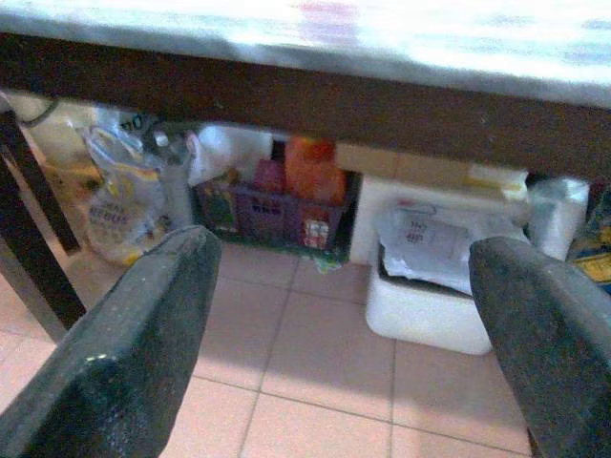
Looking through the camera, point (104, 257) is about 1030mm away.
The distance from the camera to point (452, 192) exceeds that to point (406, 43) by 606mm.
The actual distance between point (200, 315) and point (406, 43) is close to 283mm.
When point (200, 315) and point (10, 321) are compared by distance to the camera, the closer is point (200, 315).
From the camera's viewpoint, the closer of point (204, 209) and point (241, 392) is point (241, 392).
